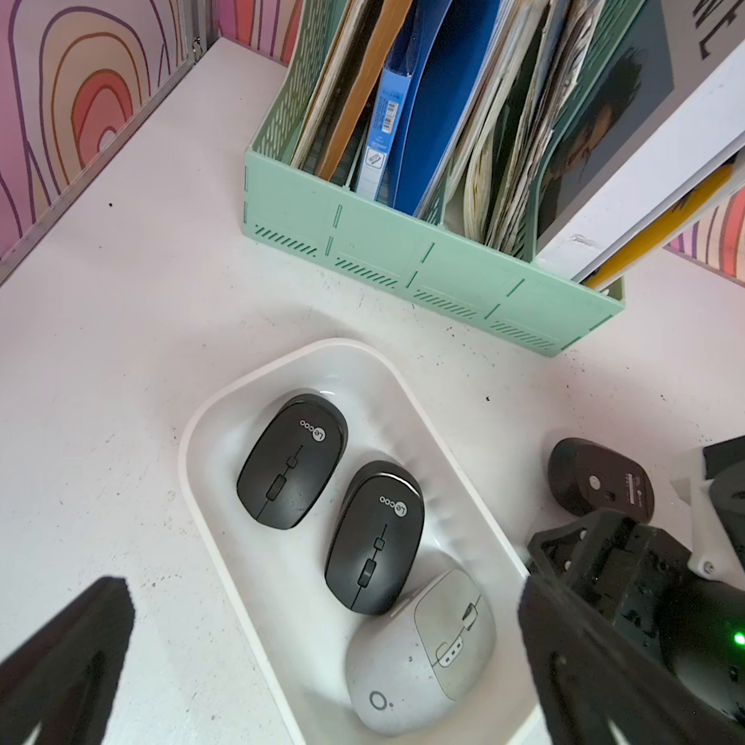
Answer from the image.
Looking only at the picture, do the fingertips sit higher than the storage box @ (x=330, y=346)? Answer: no
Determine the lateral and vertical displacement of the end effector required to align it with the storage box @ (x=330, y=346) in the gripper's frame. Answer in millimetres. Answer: right: 6 millimetres and down: 39 millimetres
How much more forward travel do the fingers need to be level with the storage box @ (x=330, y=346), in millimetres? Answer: 221 millimetres
